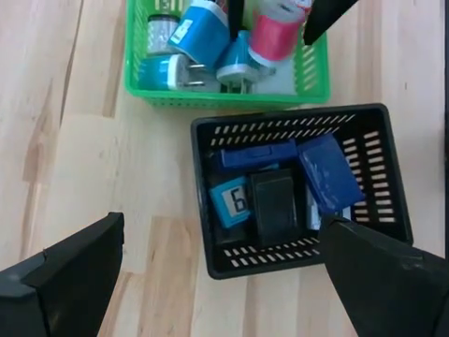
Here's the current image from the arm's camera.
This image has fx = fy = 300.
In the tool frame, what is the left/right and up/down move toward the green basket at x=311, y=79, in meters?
0.086 to the right, 0.042 up
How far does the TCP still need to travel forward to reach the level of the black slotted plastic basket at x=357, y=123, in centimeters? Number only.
14.9
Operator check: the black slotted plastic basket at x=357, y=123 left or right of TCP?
right
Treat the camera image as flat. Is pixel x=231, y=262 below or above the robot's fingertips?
below
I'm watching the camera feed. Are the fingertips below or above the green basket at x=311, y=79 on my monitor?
below
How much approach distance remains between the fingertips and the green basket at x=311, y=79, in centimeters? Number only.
16.6
